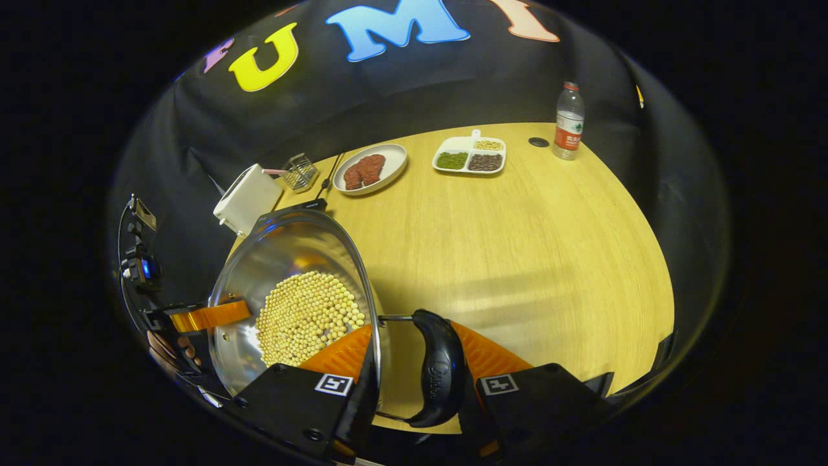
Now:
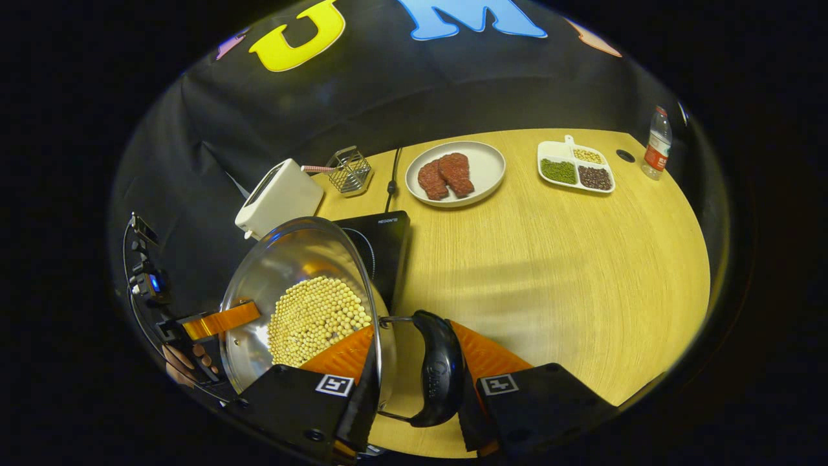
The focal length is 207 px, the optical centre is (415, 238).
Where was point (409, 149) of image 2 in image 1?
[346, 154]
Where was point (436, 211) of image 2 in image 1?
[351, 198]
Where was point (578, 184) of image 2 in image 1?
[464, 168]
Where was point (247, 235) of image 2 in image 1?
[221, 223]
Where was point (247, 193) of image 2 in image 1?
[223, 191]
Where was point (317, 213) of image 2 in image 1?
[277, 206]
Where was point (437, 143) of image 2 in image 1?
[366, 147]
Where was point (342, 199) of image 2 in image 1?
[294, 195]
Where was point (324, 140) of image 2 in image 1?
[283, 149]
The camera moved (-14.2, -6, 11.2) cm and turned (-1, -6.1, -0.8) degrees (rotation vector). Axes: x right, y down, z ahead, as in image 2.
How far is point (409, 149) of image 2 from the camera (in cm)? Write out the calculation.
Match in image 1: (346, 154)
Lens distortion: too large to triangulate
Depth by eye ≈ 55.2 cm
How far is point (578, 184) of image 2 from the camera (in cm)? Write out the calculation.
Match in image 1: (464, 168)
Lens distortion: too large to triangulate
Depth by eye ≈ 27.4 cm
